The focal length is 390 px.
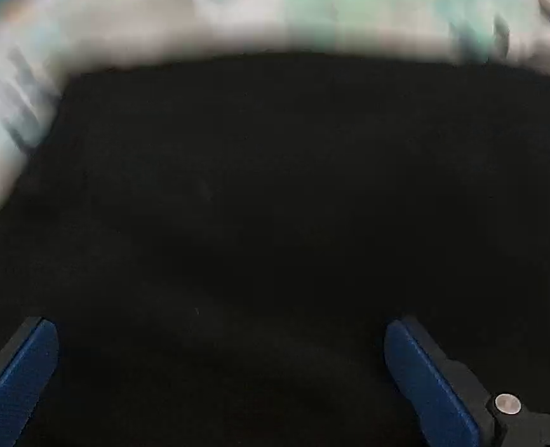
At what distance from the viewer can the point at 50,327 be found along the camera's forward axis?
97 mm

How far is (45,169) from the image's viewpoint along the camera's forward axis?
147mm

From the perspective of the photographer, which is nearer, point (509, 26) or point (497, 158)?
point (497, 158)

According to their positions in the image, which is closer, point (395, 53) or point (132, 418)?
point (132, 418)

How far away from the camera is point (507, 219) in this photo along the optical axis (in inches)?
4.85

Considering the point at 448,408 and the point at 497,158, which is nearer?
the point at 448,408

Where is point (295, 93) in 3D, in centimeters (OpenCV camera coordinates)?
(1.0, -5.6, 16.2)

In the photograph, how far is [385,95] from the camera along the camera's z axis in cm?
15.6

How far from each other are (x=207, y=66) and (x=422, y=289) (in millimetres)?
139

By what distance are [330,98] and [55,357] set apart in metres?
0.141

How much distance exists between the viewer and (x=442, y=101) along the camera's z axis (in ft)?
0.497

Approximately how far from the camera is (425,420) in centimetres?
8.4

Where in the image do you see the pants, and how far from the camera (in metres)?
[350, 246], 0.124 metres

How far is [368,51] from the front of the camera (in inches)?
6.99

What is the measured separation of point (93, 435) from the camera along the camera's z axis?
9.5 centimetres

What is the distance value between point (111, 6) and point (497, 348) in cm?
30.7

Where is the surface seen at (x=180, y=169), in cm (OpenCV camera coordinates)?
(-3.4, -2.0, 13.8)

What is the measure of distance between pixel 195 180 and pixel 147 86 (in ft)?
0.231
